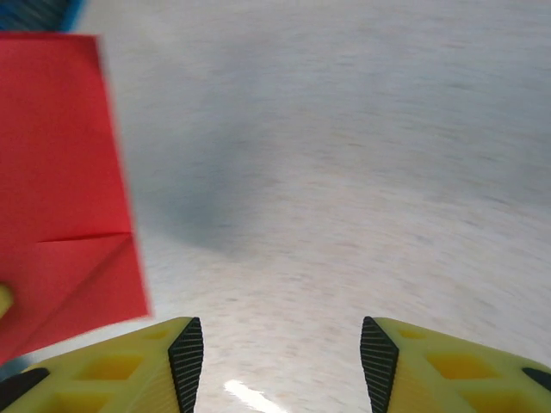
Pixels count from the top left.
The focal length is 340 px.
the red paper seen at <70, 267> distance from fingertips (centimeters): 15.5
